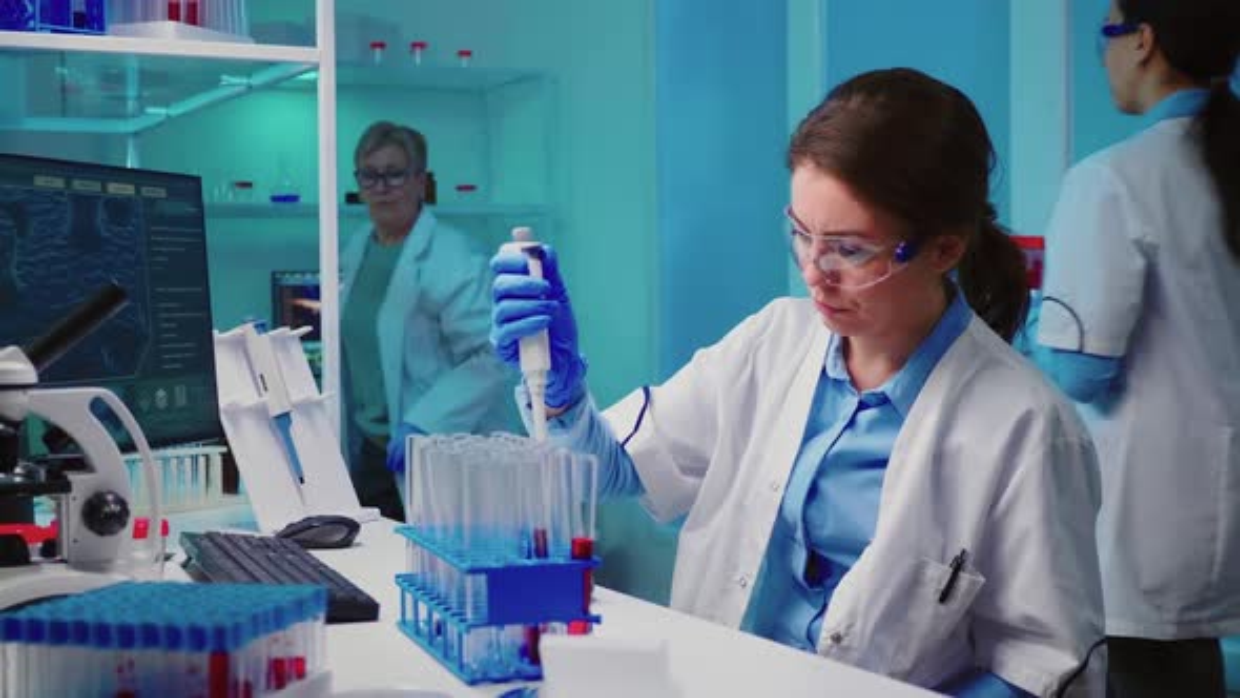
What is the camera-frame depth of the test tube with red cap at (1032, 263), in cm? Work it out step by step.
Edges: (1019, 234), (1039, 290)
Physical size across the line of sight ~ 13.8 cm
Size in the image = sqrt((1039 - 1019)**2 + (290 - 234)**2) = 59 px
Focal length ~ 1440 px
Depth = focal length * physical size / size in the image = 1440 * 13.8 / 59 = 336.8 cm
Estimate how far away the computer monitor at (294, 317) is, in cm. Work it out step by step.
Edges: (315, 272), (317, 379)
Physical size across the line of sight ~ 30.2 cm
Size in the image = sqrt((317 - 315)**2 + (379 - 272)**2) = 107 px
Depth = focal length * physical size / size in the image = 1440 * 30.2 / 107 = 406.4 cm
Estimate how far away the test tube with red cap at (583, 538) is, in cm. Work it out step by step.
Edges: (585, 459), (579, 634)
Physical size across the line of sight ~ 15.8 cm
Size in the image = sqrt((585 - 579)**2 + (634 - 459)**2) = 175 px
Depth = focal length * physical size / size in the image = 1440 * 15.8 / 175 = 130.0 cm
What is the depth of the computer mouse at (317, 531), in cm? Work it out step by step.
Edges: (276, 532), (359, 531)
Physical size across the line of sight ~ 11.3 cm
Size in the image = sqrt((359 - 276)**2 + (532 - 531)**2) = 83 px
Depth = focal length * physical size / size in the image = 1440 * 11.3 / 83 = 196.0 cm
